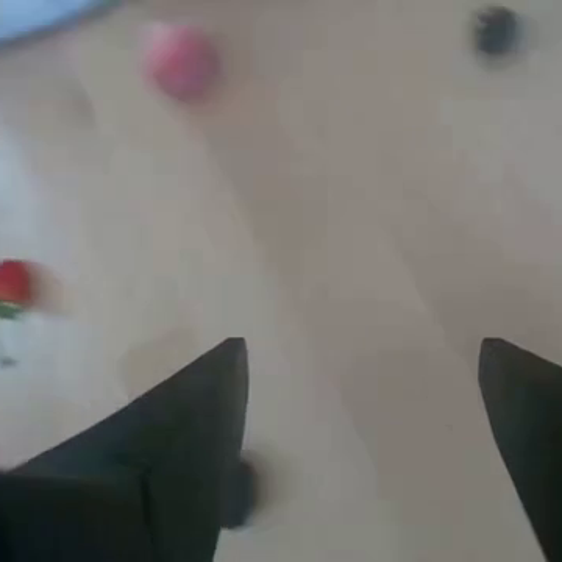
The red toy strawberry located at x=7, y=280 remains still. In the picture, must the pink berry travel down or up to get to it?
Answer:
down
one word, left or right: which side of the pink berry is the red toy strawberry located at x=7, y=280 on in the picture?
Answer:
left
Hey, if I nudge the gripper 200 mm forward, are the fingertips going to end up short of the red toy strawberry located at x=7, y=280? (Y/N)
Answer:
N.
